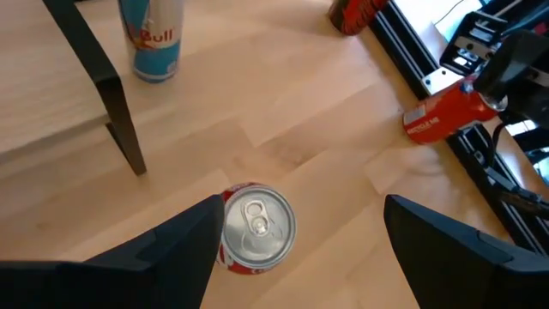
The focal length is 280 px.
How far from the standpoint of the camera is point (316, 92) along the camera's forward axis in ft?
1.172

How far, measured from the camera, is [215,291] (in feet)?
0.847

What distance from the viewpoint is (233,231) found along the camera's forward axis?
15.7 cm

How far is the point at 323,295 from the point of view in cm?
29.0

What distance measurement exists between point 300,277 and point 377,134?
0.208 metres

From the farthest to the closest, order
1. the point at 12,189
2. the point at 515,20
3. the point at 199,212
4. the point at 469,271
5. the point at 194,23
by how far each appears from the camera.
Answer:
the point at 194,23, the point at 515,20, the point at 12,189, the point at 199,212, the point at 469,271

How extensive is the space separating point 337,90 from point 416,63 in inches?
6.40

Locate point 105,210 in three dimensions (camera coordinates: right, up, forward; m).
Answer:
(-0.154, -0.048, 0.247)

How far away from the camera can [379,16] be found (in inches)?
16.76

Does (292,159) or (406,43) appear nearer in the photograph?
(292,159)

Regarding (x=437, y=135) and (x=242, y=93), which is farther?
(x=437, y=135)

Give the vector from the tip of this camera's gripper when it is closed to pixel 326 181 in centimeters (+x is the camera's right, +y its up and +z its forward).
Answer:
(4.8, -0.9, 21.7)

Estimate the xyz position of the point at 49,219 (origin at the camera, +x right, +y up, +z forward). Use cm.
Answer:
(-19.3, -5.2, 23.3)

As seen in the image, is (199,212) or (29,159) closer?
(199,212)

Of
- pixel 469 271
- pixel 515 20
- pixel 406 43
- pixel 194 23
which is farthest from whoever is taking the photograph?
pixel 406 43

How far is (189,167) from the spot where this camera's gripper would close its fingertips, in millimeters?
198

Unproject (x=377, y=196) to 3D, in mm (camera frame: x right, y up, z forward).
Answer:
(125, -48, 345)

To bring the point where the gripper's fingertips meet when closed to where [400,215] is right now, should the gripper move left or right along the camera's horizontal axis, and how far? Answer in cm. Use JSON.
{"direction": "right", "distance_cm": 3.1}

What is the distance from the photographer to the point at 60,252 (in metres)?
0.229

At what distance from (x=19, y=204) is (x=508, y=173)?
23.39 inches

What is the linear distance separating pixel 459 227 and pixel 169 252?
0.076m

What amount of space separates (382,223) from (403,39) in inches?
11.47

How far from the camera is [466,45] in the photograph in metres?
0.284

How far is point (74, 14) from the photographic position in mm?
130

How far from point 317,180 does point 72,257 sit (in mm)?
245

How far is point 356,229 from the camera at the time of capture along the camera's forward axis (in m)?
0.323

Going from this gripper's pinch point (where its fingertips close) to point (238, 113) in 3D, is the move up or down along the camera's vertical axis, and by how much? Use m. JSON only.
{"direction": "up", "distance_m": 0.068}
